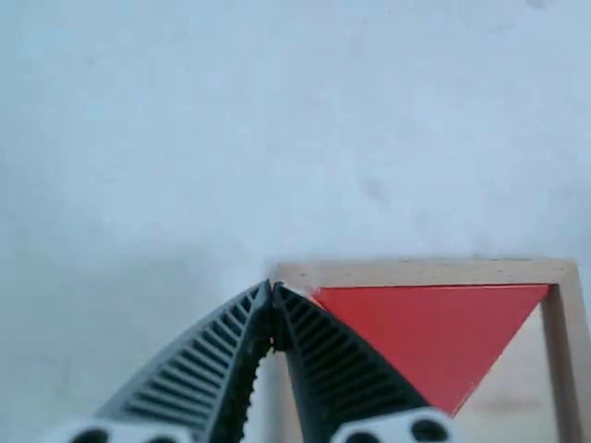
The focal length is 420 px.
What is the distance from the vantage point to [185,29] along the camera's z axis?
0.641 feet

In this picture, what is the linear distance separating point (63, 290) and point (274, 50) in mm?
138

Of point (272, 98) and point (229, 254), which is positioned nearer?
point (229, 254)

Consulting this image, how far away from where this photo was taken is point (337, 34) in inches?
7.92

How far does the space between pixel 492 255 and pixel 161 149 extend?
0.484 ft

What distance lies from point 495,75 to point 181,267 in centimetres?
17.1

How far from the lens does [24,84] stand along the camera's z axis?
0.18 metres

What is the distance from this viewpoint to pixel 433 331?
164 mm

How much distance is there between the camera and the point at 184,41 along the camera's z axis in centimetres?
19.4

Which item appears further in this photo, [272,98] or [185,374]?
[272,98]

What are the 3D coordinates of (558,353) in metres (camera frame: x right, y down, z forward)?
(0.104, 0.051, 0.166)

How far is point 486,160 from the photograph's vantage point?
0.621ft

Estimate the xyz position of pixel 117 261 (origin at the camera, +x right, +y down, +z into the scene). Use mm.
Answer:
(-70, 14, 164)

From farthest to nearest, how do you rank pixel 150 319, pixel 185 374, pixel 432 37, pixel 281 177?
pixel 432 37 → pixel 281 177 → pixel 150 319 → pixel 185 374

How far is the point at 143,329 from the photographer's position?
15.7 centimetres

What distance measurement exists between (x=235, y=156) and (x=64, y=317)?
91 mm

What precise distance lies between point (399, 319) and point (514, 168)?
89 mm

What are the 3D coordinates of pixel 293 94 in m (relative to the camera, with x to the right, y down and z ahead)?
(-0.001, -0.059, 0.191)

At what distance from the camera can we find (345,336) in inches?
3.96

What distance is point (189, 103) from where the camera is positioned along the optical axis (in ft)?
0.61

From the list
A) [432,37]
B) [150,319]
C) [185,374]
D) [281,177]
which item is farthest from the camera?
[432,37]

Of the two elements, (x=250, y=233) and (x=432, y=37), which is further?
(x=432, y=37)

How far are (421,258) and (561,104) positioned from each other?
4.23 inches
